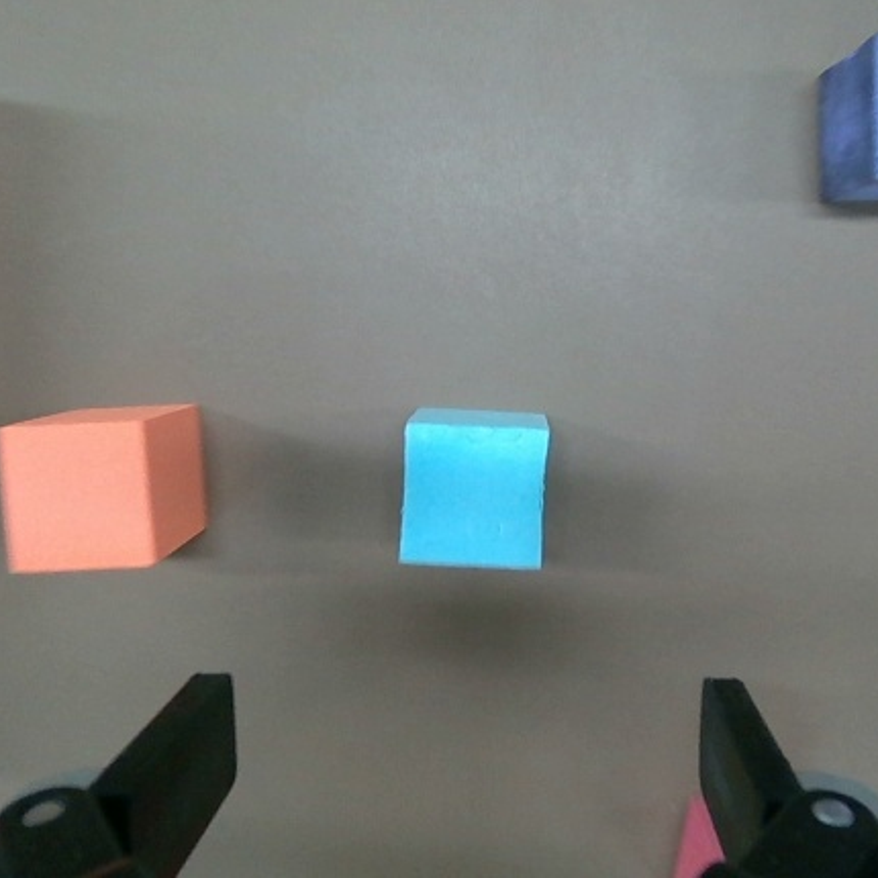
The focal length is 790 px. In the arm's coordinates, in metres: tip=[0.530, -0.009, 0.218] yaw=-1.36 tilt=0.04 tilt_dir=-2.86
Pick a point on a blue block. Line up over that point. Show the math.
Blue block: at (476, 491)
Going straight down, the gripper lands at: (495, 494)
Error right in the image ~ -0.008 m
Error up in the image ~ 0.002 m
Image right, in the arm's axes = (cos(yaw), sin(yaw)) = (cos(-1.36), sin(-1.36)) = (0.209, -0.978)
Image up, in the arm's axes = (-sin(yaw), cos(yaw)) = (0.978, 0.209)
Move = error right * image right + error up * image up = -0.008 * (0.209, -0.978) + 0.002 * (0.978, 0.209) = (0.000, 0.008) m
Goal = tip + move = (0.530, -0.009) + (0.000, 0.008) = (0.530, -0.001) m
Length of the move = sqrt(0.000**2 + 0.008**2) = 0.008 m
Already lined up (within 0.02 m)? 0.008 < 0.02, so yes
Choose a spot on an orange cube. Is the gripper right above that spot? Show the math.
Orange cube: at (96, 486)
Going straight down, the gripper lands at: (495, 494)
Error right in the image ~ -0.166 m
Error up in the image ~ 0.008 m
Image right, in the arm's axes = (cos(yaw), sin(yaw)) = (cos(-1.36), sin(-1.36)) = (0.209, -0.978)
Image up, in the arm's axes = (-sin(yaw), cos(yaw)) = (0.978, 0.209)
Move = error right * image right + error up * image up = -0.166 * (0.209, -0.978) + 0.008 * (0.978, 0.209) = (-0.027, 0.164) m
Goal = tip + move = (0.530, -0.009) + (-0.027, 0.164) = (0.503, 0.155) m
Length of the move = sqrt((-0.027)**2 + 0.164**2) = 0.166 m
Lined up (within 0.02 m)? 0.166 >= 0.02, so no
